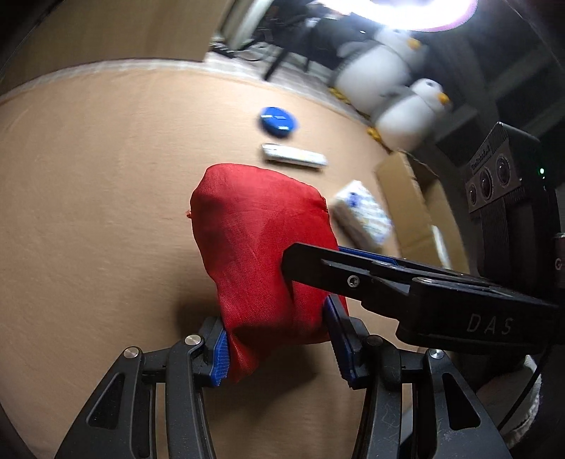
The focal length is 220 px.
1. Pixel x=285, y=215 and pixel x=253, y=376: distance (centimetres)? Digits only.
12.4
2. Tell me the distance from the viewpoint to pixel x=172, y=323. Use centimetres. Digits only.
13.1
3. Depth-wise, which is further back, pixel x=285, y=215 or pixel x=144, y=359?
pixel x=285, y=215
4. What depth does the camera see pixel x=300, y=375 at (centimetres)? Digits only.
16.1
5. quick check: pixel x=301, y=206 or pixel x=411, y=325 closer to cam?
pixel x=411, y=325
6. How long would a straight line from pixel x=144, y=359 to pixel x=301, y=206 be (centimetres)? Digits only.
10.9
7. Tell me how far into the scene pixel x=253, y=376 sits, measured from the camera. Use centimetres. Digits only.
14.4
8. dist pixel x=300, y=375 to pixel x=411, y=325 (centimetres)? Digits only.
13.9
